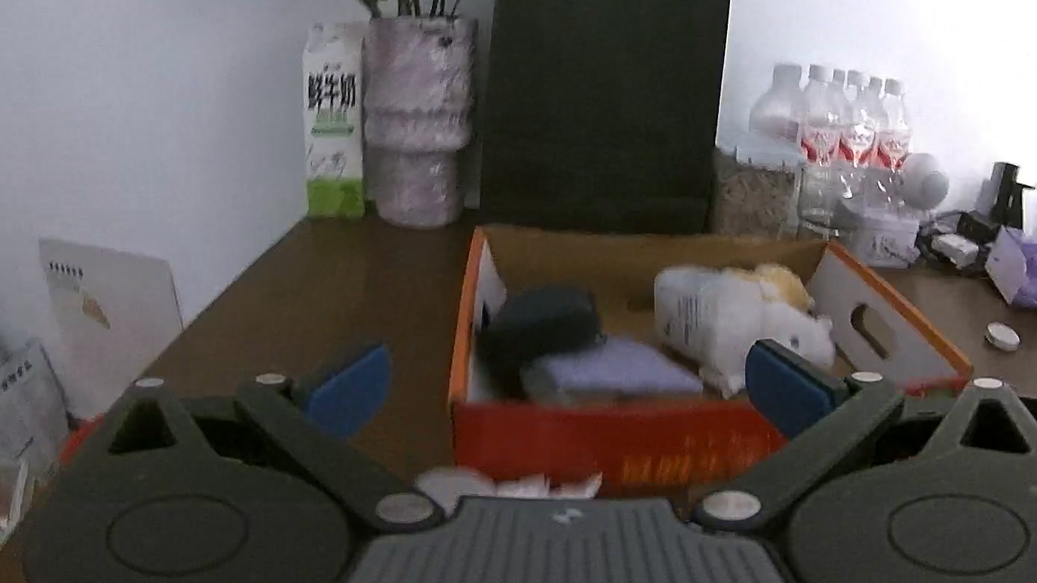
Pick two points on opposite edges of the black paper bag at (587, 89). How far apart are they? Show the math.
Actual span ≈ 24.8 cm
Edges: (489, 80), (718, 102)
Apparent span = √((718 - 489)² + (102 - 80)²) = 230 px
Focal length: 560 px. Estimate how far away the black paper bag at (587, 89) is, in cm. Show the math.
Distance = focal length · actual span / apparent span = 560 · 24.8 / 230 = 60.4 cm
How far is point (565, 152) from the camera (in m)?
0.61
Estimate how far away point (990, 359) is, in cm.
41.9
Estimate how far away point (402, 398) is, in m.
0.35
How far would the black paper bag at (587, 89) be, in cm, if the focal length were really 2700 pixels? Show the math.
Distance = focal length · actual span / apparent span = 2700 · 24.8 / 230 = 291.1 cm
